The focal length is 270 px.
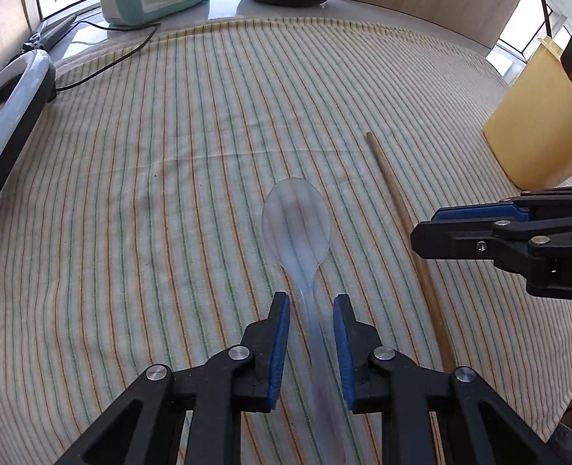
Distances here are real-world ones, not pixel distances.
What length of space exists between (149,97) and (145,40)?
12.7cm

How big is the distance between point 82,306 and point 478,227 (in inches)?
7.79

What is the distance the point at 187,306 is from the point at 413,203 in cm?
15.0

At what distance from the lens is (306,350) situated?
0.119 meters

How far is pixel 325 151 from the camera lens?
17.1cm

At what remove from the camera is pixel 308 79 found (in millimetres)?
205

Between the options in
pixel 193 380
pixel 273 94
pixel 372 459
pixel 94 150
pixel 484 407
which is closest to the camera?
pixel 484 407

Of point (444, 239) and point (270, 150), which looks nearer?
point (444, 239)

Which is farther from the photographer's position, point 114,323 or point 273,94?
point 273,94

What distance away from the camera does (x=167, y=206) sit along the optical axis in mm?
140

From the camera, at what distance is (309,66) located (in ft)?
0.704

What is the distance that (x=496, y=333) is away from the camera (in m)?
0.133

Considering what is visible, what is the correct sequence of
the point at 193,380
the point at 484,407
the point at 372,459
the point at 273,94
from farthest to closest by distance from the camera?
1. the point at 273,94
2. the point at 372,459
3. the point at 193,380
4. the point at 484,407

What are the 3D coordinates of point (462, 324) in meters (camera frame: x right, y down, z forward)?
(0.107, 0.057, 0.133)

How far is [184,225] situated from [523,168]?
0.952 ft

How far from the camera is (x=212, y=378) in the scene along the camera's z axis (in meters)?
0.065

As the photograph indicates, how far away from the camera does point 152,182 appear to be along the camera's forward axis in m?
0.144

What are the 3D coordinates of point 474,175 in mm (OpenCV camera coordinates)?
(162, -50, 189)

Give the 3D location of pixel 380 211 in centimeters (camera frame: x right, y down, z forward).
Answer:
(5.7, -1.3, 15.8)

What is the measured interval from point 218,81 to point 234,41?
0.076m

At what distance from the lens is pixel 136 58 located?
0.639ft

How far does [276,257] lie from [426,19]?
0.654 meters
